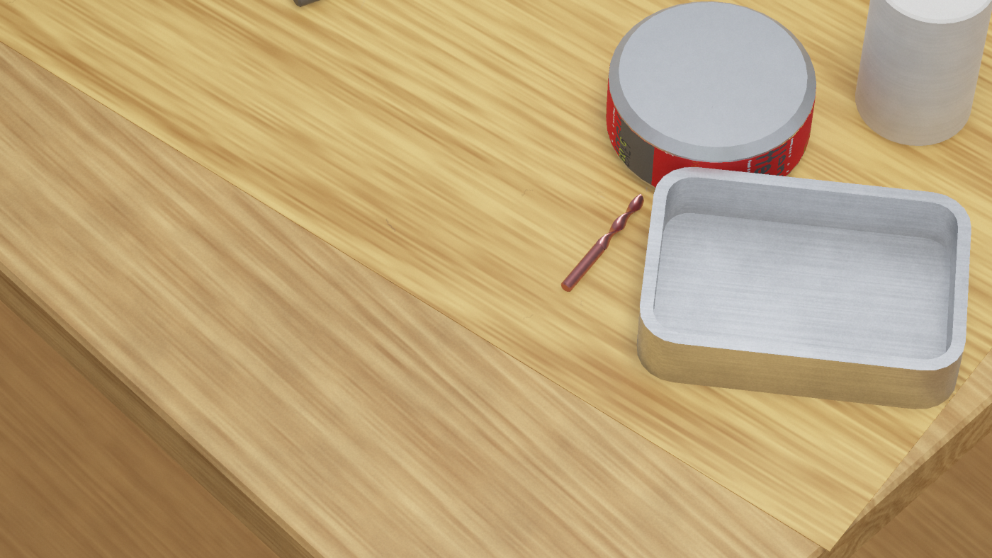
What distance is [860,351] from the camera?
1245mm

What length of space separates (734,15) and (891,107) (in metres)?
0.075

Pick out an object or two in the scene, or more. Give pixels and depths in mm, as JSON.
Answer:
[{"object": "tray", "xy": [805, 287], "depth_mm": 1264}]

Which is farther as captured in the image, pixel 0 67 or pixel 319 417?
pixel 0 67

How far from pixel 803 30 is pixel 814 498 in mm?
236

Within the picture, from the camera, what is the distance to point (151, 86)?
132.6 centimetres

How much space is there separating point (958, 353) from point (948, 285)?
2.17 inches

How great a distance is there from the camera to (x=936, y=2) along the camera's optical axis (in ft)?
4.108

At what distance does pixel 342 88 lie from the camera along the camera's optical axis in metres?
1.326

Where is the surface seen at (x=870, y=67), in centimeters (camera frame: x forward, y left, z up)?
(129.1, -15.3, 8.6)

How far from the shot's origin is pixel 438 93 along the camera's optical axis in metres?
1.325

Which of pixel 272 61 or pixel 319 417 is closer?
pixel 319 417

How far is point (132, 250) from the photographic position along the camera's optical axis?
1276 mm

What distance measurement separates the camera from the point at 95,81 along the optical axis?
132.7 centimetres

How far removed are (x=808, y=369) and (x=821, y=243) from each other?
0.248ft

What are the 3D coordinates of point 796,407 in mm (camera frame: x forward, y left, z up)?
(1233, -117, -50)

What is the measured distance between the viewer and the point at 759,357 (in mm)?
1219
